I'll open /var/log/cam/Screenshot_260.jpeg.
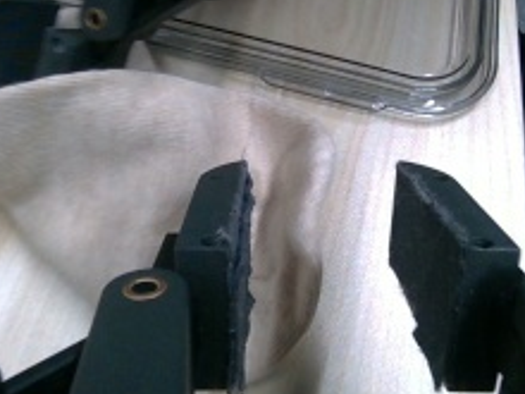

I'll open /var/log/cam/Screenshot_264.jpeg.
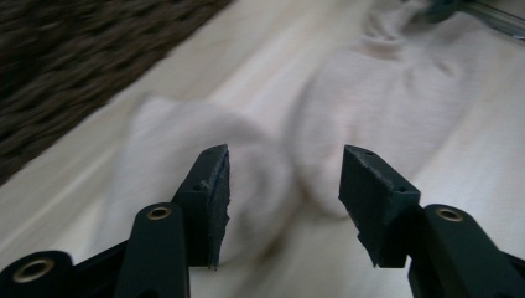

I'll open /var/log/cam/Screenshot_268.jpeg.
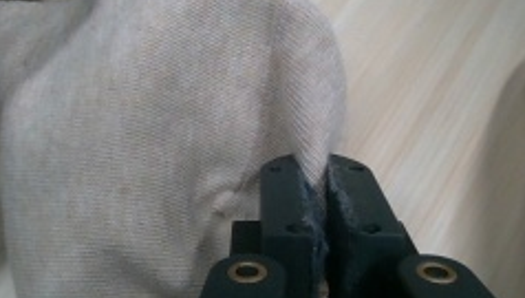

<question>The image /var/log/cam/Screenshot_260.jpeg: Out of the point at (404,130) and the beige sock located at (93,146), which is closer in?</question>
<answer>The beige sock located at (93,146)</answer>
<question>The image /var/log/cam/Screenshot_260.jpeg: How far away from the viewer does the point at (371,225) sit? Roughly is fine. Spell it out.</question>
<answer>Fifteen centimetres</answer>
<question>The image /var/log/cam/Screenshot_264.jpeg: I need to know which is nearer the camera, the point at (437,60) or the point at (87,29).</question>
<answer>The point at (87,29)</answer>
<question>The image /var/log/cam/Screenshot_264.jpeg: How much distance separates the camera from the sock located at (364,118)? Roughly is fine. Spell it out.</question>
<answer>Seventeen centimetres</answer>
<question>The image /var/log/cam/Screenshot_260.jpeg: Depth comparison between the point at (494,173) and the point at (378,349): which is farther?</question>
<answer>The point at (494,173)</answer>
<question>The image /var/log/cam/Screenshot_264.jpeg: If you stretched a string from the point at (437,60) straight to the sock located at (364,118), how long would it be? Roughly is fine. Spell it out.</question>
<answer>Seven centimetres</answer>
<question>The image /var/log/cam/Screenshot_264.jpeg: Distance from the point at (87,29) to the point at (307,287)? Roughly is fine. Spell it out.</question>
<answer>Seventeen centimetres</answer>
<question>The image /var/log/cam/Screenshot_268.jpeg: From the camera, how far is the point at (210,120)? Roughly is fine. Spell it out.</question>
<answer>Ten centimetres</answer>
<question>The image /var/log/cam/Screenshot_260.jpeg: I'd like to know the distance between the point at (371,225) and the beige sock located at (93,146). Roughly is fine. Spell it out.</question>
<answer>Eight centimetres</answer>
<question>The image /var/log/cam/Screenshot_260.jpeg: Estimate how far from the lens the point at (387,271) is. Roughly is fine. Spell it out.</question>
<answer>Fifteen centimetres</answer>
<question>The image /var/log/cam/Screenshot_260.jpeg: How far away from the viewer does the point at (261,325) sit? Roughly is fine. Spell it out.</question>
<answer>Fourteen centimetres</answer>
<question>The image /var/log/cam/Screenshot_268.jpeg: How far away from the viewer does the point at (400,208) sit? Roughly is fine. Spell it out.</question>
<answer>Twelve centimetres</answer>
